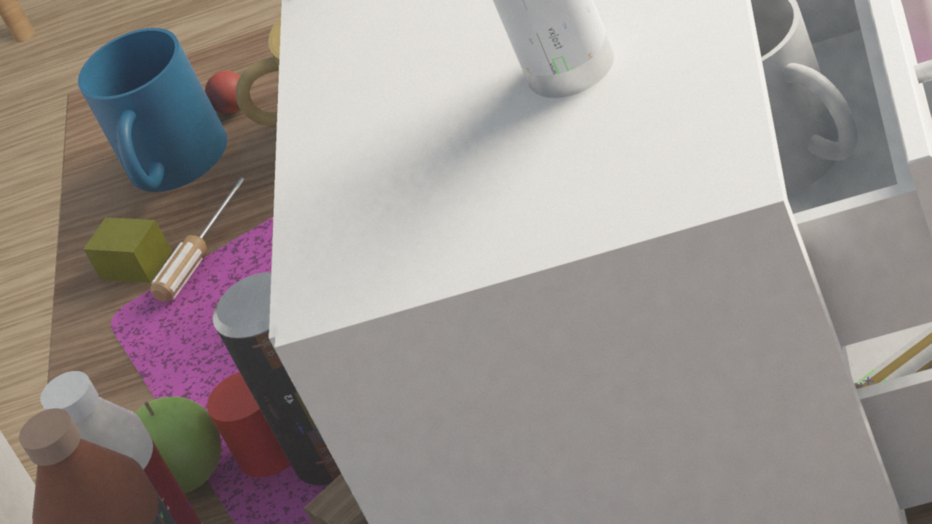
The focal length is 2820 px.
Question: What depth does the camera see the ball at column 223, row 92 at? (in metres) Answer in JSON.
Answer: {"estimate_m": 1.99}

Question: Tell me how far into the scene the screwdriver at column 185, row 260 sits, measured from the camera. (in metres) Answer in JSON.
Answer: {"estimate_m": 1.87}

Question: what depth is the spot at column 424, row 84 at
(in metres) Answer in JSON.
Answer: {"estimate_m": 1.48}

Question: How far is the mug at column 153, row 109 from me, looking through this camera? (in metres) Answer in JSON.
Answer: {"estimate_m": 1.92}

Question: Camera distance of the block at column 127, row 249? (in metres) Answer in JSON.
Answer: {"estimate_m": 1.88}

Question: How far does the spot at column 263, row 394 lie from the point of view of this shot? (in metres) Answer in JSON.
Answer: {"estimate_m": 1.63}

